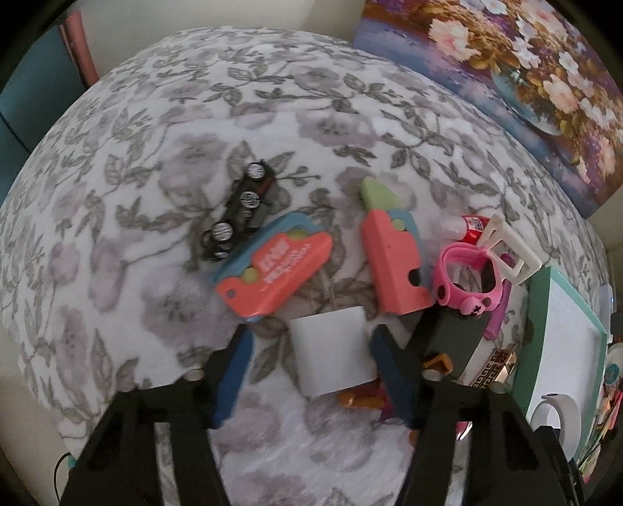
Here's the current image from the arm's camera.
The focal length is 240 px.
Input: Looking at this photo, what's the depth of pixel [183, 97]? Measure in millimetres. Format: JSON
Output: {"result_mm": 202}
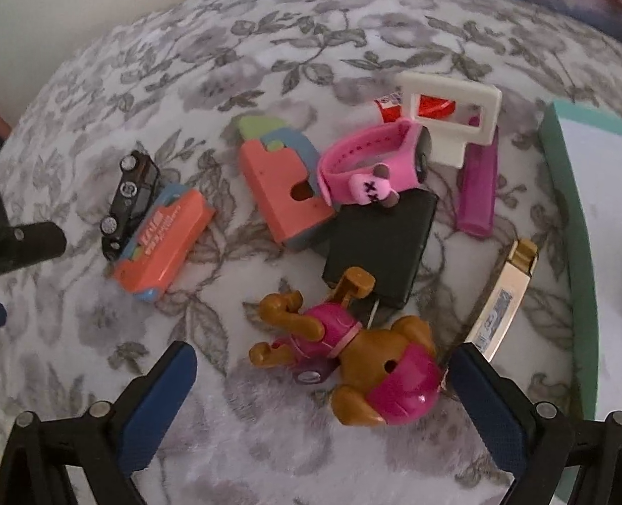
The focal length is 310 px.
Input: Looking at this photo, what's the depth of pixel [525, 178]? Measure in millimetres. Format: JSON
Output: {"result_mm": 152}
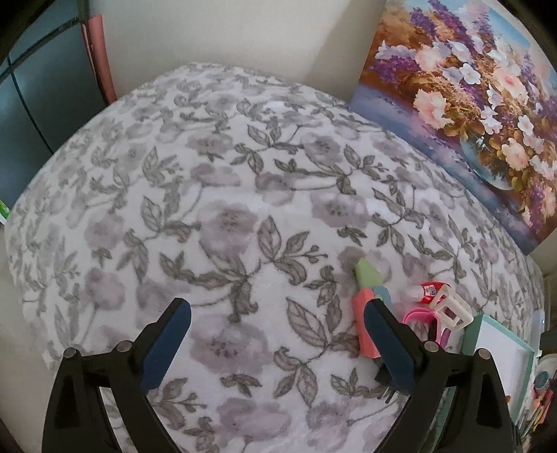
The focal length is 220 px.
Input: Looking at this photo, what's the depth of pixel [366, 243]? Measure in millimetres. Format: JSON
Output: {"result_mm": 241}
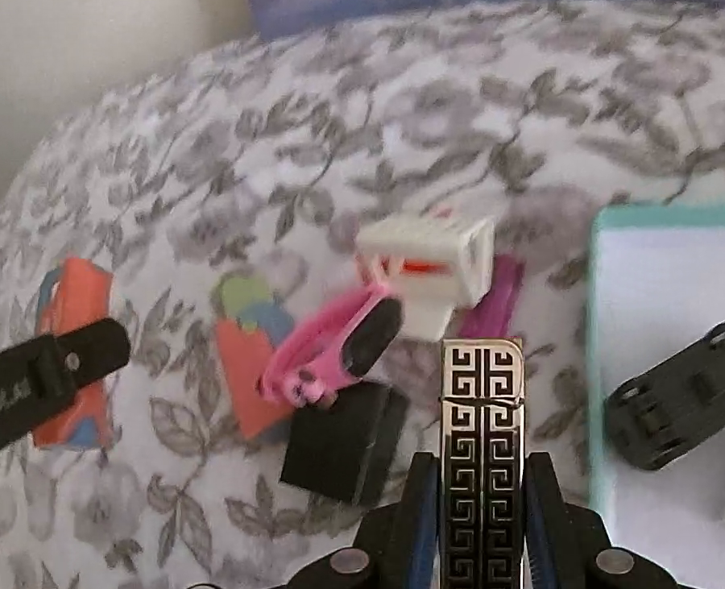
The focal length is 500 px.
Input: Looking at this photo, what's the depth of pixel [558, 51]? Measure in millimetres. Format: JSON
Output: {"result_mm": 307}
